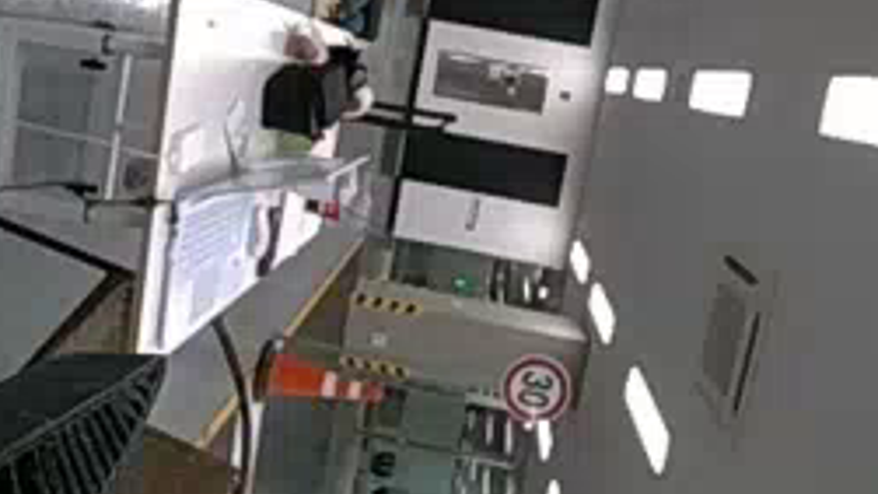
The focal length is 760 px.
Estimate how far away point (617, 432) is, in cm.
596.3
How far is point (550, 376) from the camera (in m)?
5.19
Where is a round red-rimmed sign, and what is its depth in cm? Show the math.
Pixel: (536, 376)
Endpoints: (505, 388), (571, 388)
Span in the image = 571 - 505 = 66 px
True span ~ 45.7 cm
Distance = focal length * true span / span in the image = 760 * 45.7 / 66 = 526.2 cm
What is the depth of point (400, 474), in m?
10.35
